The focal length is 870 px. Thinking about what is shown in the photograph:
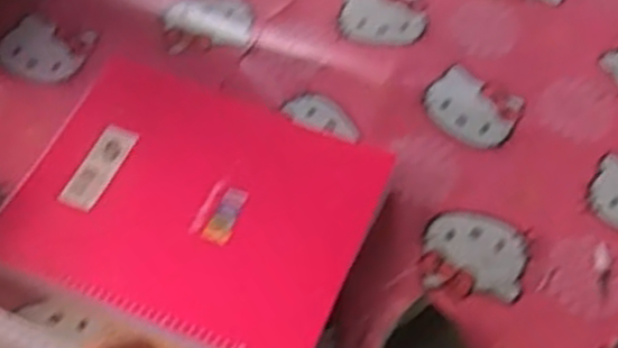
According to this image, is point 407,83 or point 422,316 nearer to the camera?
point 422,316

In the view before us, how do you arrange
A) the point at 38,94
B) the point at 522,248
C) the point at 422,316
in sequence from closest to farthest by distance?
the point at 422,316 → the point at 522,248 → the point at 38,94

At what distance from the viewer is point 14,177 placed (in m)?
0.668

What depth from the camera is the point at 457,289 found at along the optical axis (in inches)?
25.03

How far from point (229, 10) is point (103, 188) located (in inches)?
8.74

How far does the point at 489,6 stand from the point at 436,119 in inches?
5.82

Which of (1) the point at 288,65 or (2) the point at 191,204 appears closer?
(2) the point at 191,204

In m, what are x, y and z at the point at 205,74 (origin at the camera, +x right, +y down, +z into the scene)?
(-0.088, -0.084, 0.737)

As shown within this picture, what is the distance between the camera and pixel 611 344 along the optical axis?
0.611m

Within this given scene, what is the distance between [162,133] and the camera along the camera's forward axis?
0.682m

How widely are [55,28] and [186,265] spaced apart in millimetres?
279

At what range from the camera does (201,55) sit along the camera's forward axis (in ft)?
2.467

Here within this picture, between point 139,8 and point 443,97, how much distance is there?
0.931 ft

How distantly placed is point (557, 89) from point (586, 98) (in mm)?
25

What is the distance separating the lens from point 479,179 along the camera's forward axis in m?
0.690

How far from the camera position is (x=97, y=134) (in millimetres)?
676

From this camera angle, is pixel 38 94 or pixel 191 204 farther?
pixel 38 94

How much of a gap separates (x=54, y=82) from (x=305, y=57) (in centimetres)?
21.4

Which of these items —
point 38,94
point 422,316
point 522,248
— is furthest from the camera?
point 38,94

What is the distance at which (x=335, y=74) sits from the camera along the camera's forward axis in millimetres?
743

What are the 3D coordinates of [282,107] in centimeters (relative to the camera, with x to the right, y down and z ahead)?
(-2.2, -5.5, 71.9)

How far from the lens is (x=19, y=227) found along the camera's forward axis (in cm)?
63.6

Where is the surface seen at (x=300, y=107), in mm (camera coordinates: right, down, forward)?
(-7, -55, 720)
